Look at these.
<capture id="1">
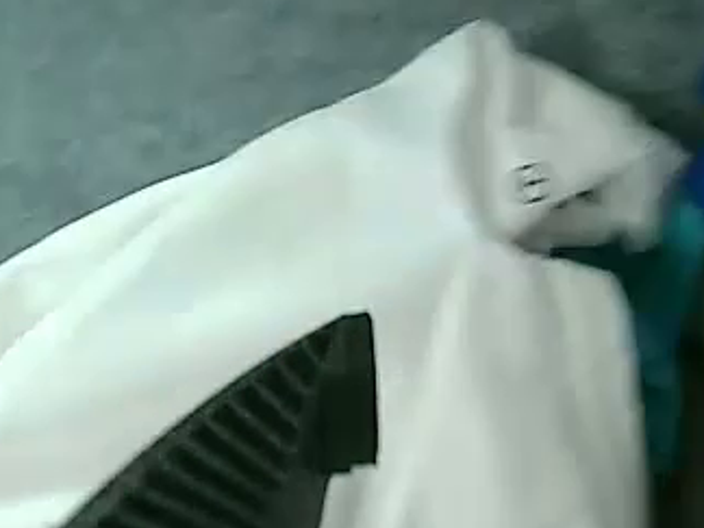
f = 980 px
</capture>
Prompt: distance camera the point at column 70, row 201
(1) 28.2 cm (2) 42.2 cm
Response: 2

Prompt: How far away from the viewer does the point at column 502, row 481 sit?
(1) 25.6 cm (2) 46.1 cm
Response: 1

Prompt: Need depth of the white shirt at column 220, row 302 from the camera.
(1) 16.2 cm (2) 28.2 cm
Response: 2

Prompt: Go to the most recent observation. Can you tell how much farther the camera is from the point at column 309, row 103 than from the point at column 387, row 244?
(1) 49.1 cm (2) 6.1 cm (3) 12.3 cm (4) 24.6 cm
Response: 3

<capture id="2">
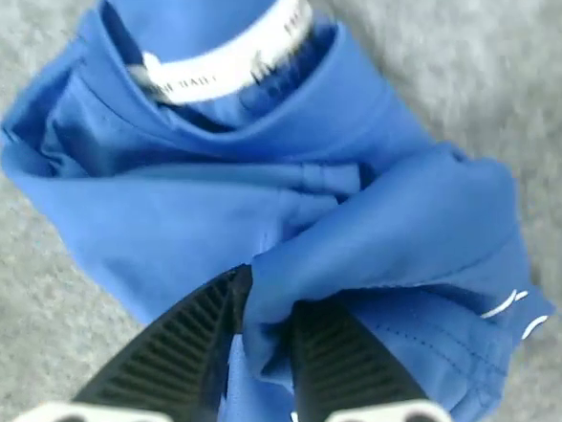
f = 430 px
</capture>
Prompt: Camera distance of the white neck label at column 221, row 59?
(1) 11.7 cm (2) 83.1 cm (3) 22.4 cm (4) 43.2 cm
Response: 1

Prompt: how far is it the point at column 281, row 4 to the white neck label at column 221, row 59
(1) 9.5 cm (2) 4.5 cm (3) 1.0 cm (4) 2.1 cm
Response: 4

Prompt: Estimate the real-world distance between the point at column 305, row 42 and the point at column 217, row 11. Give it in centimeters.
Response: 2.5 cm

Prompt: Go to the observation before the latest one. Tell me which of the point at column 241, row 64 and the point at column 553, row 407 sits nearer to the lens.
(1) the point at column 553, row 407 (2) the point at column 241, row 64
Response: 1

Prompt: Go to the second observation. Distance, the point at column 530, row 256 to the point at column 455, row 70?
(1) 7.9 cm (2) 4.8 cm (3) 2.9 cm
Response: 1

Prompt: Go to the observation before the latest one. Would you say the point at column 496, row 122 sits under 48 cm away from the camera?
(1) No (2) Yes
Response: 2

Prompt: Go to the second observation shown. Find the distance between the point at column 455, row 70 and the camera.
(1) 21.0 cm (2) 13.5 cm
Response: 2

